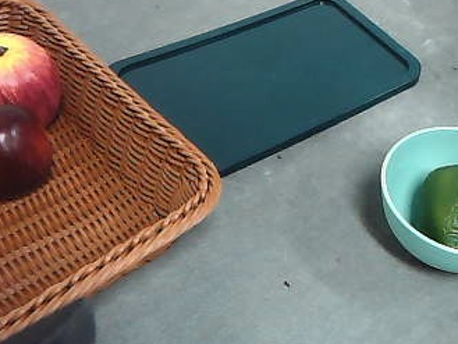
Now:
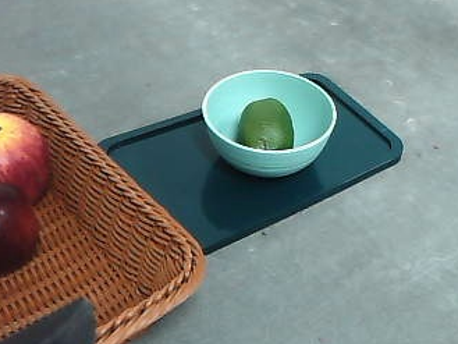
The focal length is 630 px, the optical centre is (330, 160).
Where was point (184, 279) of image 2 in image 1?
[200, 199]
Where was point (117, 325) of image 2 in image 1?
[135, 243]
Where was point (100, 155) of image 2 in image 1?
[111, 76]
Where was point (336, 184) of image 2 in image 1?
[351, 107]
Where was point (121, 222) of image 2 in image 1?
[135, 144]
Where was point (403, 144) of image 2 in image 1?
[421, 65]
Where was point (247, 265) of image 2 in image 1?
[263, 187]
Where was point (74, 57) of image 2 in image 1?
out of view
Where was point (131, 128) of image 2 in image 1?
[141, 51]
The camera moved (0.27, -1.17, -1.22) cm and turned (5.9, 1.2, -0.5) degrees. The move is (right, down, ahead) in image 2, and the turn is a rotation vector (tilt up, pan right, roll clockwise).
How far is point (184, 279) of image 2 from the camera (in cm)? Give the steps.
Match in image 1: (200, 199)
Lens distortion: small
Without the rotation = (200, 199) rotated by (-5.9, -1.2, 0.5) degrees = (184, 264)
Shift in y = 264 - 279 = -15 px
Pixels from centre = 264 - 160 = 104 px
Depth = (focal length * move down - pixels from centre * move ahead) / shift = (630 * (-1.17) - 104 * (-1.22)) / (-15) = (-737.1 - (-126.88)) / (-15) = -610.22 / (-15) = 40.7 cm
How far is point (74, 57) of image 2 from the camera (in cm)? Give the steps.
Match in image 1: out of view, so can't triangulate
Depth by eye ≈ 68.0 cm
